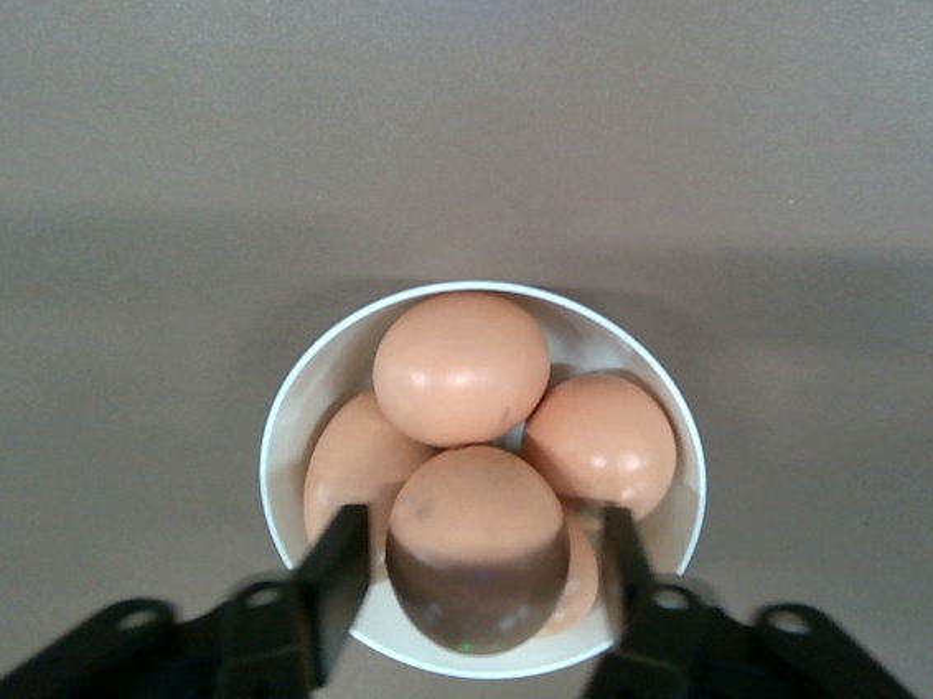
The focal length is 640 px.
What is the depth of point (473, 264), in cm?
20.3
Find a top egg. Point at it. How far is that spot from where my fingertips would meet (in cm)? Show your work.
Where the fingertips would meet: at (489, 538), depth ≈ 16.4 cm
Top egg: at (464, 361), depth ≈ 15.5 cm
Forward = object depth − fingertip depth = 15.5 − 16.4 = -0.9 cm
Right of the fingertips ≈ -0.6 cm
Down from the fingertips ≈ -4.6 cm
Distance = √(forward² + right² + down²) = √((-0.9)² + (-0.6)² + (-4.6)²) = 4.7 cm
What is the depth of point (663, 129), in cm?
19.1
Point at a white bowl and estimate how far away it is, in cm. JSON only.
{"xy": [587, 343], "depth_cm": 18.3}
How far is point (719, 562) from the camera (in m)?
0.23
